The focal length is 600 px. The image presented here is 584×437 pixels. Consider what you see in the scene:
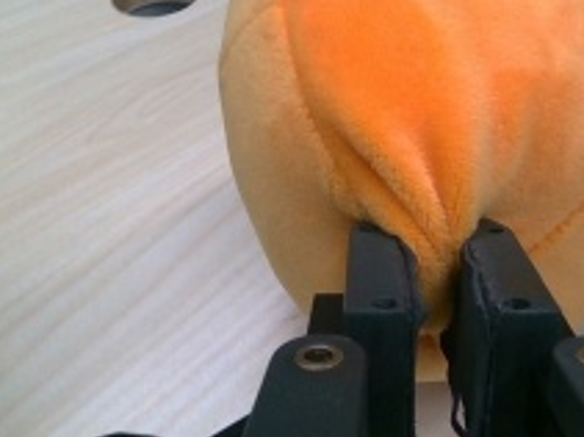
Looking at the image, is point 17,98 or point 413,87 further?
point 17,98

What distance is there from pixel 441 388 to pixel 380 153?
12.8cm

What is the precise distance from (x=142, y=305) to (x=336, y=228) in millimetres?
139

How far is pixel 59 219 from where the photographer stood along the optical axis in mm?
252

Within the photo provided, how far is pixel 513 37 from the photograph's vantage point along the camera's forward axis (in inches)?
3.51

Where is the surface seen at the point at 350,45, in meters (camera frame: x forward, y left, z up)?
(0.090, -0.009, 0.026)

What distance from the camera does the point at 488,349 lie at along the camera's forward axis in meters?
0.07

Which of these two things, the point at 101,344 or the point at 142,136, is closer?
the point at 101,344

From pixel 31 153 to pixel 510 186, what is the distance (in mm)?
240

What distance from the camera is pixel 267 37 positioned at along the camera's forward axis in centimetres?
9.4

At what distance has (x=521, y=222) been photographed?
0.10m

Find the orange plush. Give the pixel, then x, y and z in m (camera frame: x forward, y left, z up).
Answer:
[441, 81], at (0.087, -0.022, 0.020)

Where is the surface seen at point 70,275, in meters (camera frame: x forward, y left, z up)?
(0.232, 0.080, -0.021)

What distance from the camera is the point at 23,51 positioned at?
0.34 metres

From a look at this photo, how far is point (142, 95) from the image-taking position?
0.30 metres

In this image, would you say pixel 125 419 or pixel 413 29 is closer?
pixel 413 29

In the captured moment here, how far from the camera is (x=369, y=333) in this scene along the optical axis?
7.3 centimetres

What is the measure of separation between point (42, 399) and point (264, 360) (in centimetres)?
7.0
